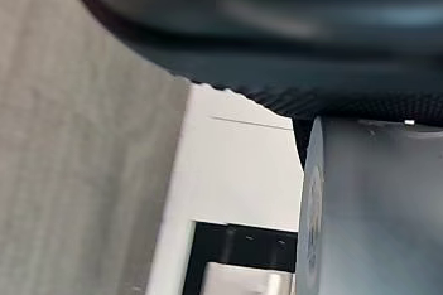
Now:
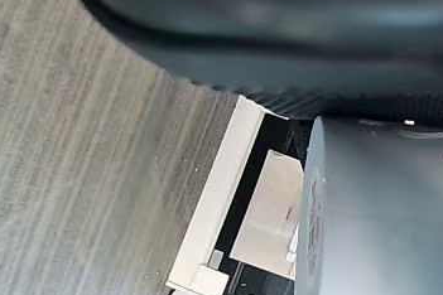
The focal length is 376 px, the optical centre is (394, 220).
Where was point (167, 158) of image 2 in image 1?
[109, 287]
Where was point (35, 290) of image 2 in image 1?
out of view
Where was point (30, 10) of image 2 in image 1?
out of view
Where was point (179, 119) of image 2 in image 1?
[116, 249]
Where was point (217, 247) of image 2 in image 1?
out of view
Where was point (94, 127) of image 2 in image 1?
[42, 282]
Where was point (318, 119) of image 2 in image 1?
on the gripper
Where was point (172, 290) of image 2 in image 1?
out of view
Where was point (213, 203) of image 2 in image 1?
out of view
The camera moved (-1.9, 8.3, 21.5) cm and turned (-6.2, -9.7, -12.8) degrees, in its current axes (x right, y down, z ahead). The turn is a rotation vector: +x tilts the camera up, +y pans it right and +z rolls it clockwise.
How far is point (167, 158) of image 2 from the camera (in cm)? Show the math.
Match in image 1: (109, 287)
Lens distortion: small
Corrected for the turn = (109, 287) rotated by (6.2, 9.7, 12.8) degrees = (197, 190)
Shift in y = 190 - 158 = 32 px
Pixels from centre = 190 - 220 = -30 px
Depth = (focal length · move down - pixels from centre · move ahead) / shift = (376 · 8.3 - (-30) · 21.5) / 32 = (3120.8 - (-645)) / 32 = 3765.8 / 32 = 117.7 cm
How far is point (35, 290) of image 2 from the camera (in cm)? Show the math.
Match in image 1: out of view, so can't triangulate
Depth ≈ 91.7 cm
